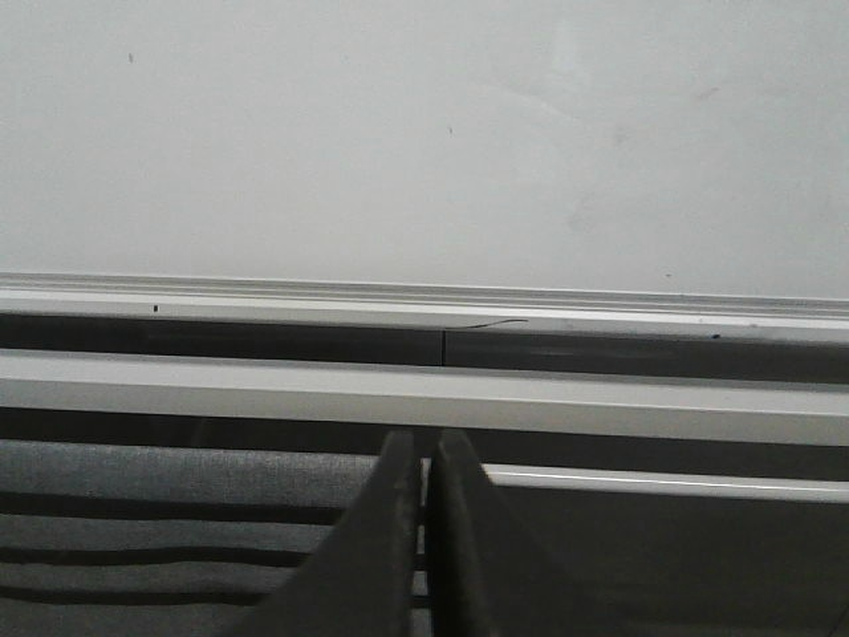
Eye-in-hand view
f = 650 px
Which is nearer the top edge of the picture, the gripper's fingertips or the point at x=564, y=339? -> the point at x=564, y=339
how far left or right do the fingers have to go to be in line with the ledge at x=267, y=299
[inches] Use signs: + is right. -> -2.4
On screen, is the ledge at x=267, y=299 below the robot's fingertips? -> no
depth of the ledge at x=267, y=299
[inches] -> 10.4
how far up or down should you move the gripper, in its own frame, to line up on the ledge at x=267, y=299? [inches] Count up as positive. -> -0.9
